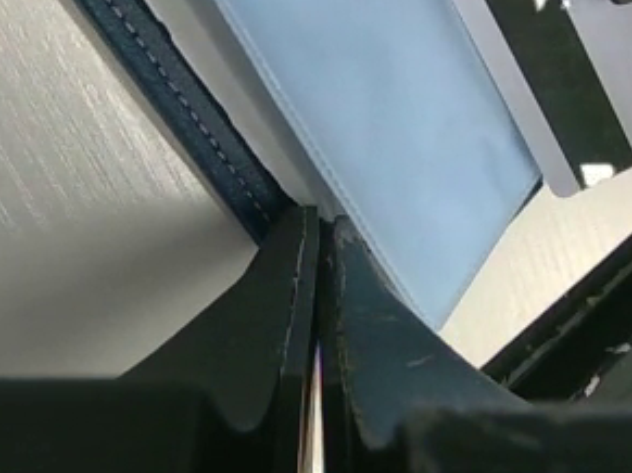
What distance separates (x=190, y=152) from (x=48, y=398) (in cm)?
11.0

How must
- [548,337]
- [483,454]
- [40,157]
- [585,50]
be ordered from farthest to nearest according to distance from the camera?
[548,337]
[585,50]
[40,157]
[483,454]

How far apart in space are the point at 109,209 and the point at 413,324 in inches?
2.40

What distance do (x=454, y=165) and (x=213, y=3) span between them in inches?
2.24

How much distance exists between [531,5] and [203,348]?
0.101 metres

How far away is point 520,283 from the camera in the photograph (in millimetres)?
191

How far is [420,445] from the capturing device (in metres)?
0.035

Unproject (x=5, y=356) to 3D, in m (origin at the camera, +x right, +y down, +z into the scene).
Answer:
(-0.048, 0.018, 0.132)

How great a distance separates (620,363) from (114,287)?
130mm

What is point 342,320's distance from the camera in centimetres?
9.7

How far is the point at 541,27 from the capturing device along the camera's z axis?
15.9 centimetres

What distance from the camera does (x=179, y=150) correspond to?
14.1cm

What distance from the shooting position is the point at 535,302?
0.195 m

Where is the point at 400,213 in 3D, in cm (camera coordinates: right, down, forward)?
(1.6, -0.4, 15.9)

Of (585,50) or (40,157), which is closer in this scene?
(40,157)

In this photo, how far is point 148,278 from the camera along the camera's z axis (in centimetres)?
14.3

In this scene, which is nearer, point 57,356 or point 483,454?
point 483,454

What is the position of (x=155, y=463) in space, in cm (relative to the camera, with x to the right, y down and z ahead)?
(-0.6, 0.9, 3.4)

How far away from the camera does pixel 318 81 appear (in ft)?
0.473

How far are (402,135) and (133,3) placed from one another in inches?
2.14

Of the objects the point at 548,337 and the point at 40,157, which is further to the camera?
the point at 548,337

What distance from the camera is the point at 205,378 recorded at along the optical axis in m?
0.081

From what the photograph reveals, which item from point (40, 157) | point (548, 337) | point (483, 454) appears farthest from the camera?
point (548, 337)
